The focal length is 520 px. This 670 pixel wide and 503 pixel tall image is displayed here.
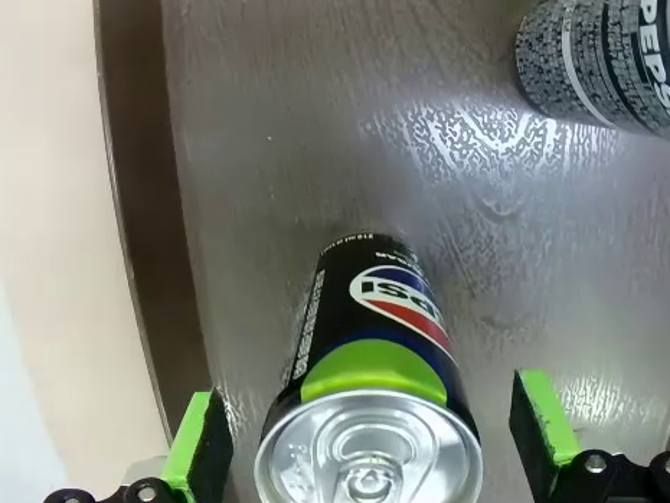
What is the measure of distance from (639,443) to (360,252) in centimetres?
20.5

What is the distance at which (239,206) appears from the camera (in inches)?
8.29

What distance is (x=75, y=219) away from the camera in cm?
21.6

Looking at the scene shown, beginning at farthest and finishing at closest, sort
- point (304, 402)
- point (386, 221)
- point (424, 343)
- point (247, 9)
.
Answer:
1. point (386, 221)
2. point (247, 9)
3. point (424, 343)
4. point (304, 402)

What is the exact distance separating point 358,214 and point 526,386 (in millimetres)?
108

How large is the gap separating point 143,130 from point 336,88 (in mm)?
77

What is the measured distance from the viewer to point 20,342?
0.780ft

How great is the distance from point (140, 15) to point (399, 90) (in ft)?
0.349

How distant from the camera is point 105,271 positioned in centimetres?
22.4

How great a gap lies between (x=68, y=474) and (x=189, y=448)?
0.733 ft

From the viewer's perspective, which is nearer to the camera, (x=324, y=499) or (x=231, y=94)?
(x=324, y=499)

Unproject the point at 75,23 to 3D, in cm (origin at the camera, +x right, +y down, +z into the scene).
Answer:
(-11.1, -9.7, 18.8)

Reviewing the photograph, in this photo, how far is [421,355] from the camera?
0.119 meters

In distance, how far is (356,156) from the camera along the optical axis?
20.3 centimetres

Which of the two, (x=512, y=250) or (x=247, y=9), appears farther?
(x=512, y=250)

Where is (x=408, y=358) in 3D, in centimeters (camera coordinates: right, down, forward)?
(1.7, 2.4, 11.6)

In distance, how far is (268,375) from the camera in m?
0.235

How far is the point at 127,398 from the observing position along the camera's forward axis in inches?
9.65

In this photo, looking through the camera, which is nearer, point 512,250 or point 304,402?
point 304,402

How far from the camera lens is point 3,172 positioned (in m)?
0.209

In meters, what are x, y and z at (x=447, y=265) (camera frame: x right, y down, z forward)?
(0.048, 0.006, 0.216)

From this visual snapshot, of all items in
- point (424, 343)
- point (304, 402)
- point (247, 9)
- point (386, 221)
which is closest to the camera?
point (304, 402)

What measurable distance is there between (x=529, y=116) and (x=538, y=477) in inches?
5.67
